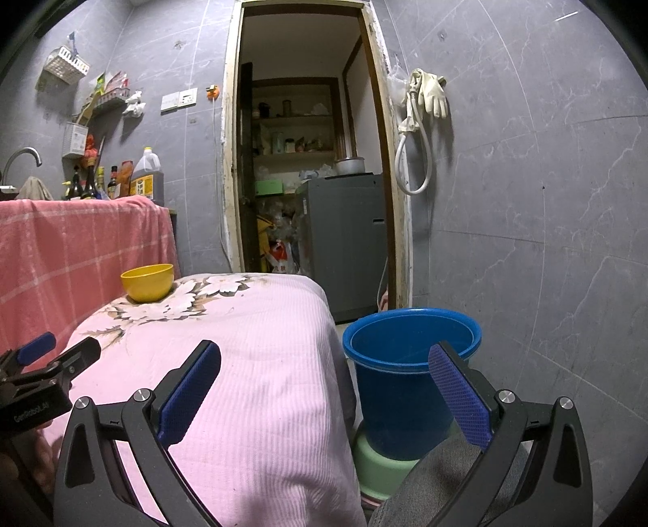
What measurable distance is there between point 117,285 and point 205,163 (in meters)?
0.60

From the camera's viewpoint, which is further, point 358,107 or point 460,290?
point 358,107

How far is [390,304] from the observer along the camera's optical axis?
1211 millimetres

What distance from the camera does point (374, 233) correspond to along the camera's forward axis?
4.559 ft

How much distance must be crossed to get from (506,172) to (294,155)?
189.5 cm

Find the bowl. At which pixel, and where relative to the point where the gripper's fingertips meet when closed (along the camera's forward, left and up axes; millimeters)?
(148,282), offset (305, 365, 12)

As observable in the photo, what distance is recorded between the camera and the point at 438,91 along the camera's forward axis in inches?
26.03

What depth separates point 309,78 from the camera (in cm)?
188.6

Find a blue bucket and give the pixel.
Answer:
[409, 365]

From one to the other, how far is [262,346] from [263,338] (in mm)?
18

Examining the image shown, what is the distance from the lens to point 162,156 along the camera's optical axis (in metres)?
0.80

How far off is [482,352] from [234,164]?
117.3cm

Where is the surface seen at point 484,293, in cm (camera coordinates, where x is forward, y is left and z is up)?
(70.6, -54.8, -7.8)

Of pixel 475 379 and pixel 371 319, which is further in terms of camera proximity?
pixel 371 319

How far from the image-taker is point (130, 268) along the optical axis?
518 millimetres

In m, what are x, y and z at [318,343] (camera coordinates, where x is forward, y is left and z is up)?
(0.293, 0.003, -0.088)

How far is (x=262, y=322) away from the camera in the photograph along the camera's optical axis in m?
0.32

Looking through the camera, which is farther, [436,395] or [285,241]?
[285,241]

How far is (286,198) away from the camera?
2.06 m
